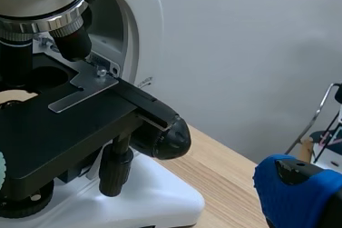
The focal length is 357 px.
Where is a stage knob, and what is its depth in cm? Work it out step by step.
Position in the image: (116, 166)
Edges: (101, 161), (130, 168)
Size in pixels = √((130 - 101)² + (168 - 161)²) = 30 px
Physical size ≈ 2.6 cm
Depth = focal length × physical size / size in pixels = 357 × 2.6 / 30 = 30.9 cm
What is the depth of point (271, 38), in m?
1.20
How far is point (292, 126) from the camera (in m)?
1.39
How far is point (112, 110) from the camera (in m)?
0.26
